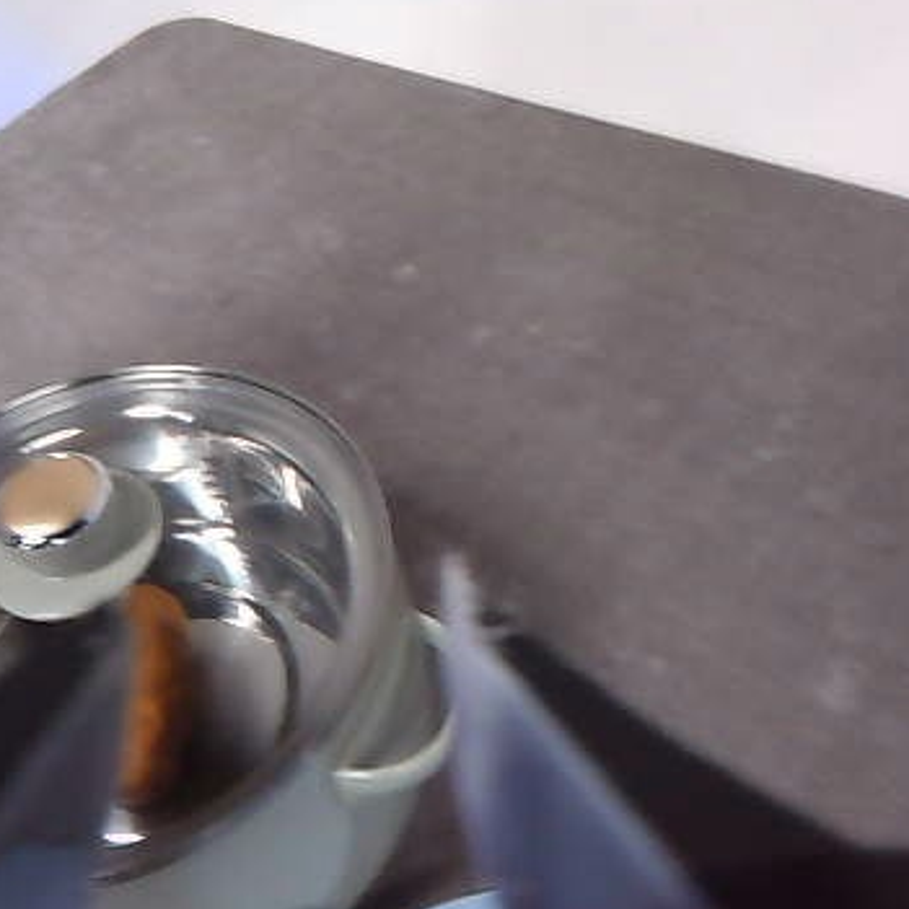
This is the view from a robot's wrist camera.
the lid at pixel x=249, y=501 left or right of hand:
left
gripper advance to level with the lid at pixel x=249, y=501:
36.2 cm
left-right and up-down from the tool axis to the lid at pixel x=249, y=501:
2.0 cm to the left / 16.5 cm down
